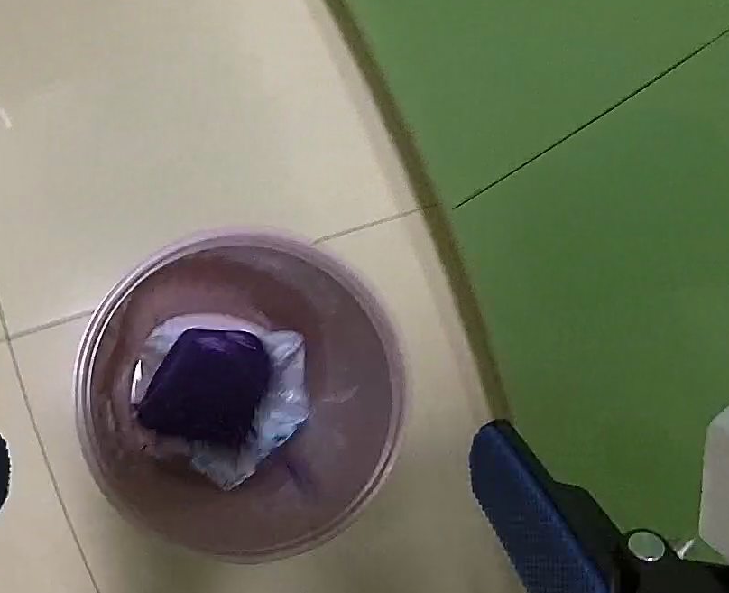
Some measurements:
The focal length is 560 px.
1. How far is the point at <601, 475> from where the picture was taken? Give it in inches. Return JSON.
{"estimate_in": 18.6}
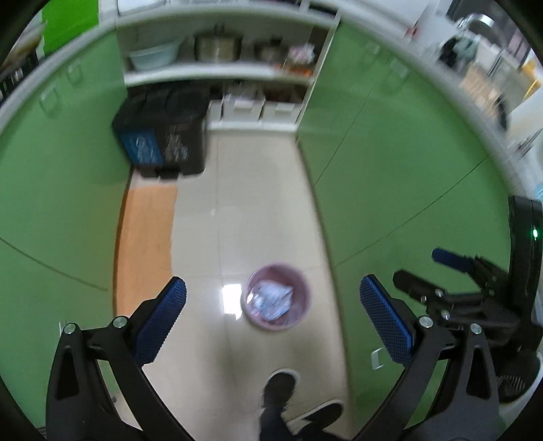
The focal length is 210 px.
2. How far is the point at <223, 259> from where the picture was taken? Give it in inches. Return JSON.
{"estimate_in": 32.6}
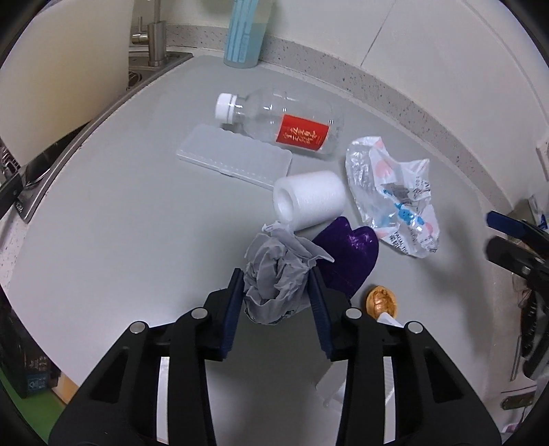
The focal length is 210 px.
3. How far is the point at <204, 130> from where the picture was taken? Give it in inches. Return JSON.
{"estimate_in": 7.8}
